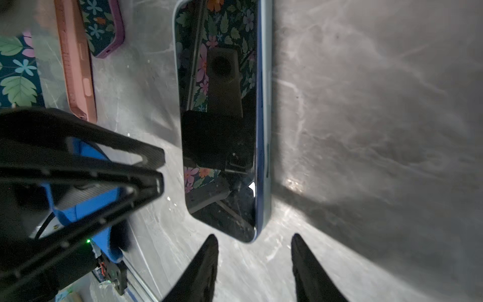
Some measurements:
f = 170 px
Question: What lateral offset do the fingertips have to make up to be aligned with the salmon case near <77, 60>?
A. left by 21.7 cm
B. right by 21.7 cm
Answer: A. left by 21.7 cm

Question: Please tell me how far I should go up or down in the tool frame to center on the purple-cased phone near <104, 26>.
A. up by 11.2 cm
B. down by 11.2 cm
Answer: A. up by 11.2 cm

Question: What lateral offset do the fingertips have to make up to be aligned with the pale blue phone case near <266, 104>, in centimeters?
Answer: right by 1.0 cm

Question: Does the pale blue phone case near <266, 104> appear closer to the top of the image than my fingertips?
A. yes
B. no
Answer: A. yes

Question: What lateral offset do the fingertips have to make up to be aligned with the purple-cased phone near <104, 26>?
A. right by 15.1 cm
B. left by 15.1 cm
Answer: B. left by 15.1 cm

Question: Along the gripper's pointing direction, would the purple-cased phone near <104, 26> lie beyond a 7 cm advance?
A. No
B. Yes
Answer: B. Yes

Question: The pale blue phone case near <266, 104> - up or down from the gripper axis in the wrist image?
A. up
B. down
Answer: A. up

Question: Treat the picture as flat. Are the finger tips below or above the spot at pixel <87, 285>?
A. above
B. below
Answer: A. above

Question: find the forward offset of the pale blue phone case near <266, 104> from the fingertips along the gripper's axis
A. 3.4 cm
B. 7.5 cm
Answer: A. 3.4 cm

